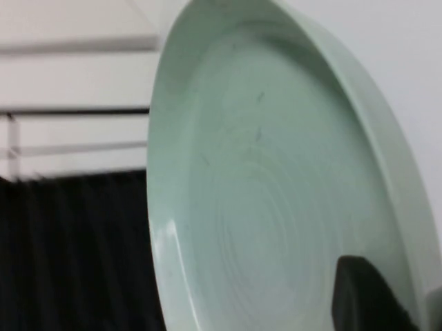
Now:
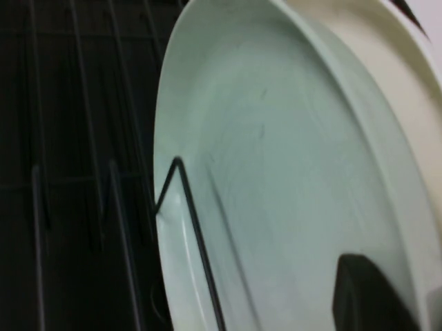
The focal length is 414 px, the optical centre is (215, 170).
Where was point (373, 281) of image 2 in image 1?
on the gripper
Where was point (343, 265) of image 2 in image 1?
on the gripper
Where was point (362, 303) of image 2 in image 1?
on the gripper
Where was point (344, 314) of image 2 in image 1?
on the gripper
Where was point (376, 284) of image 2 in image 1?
on the gripper
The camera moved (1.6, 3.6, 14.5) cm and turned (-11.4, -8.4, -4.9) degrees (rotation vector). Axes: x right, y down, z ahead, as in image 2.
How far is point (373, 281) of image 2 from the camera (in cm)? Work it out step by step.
In image 1: it moves with the camera, so can't triangulate
Depth by eye ≈ 9.8 cm
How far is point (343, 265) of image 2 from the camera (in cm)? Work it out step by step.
In image 1: it moves with the camera, so can't triangulate
Depth by eye ≈ 11.0 cm
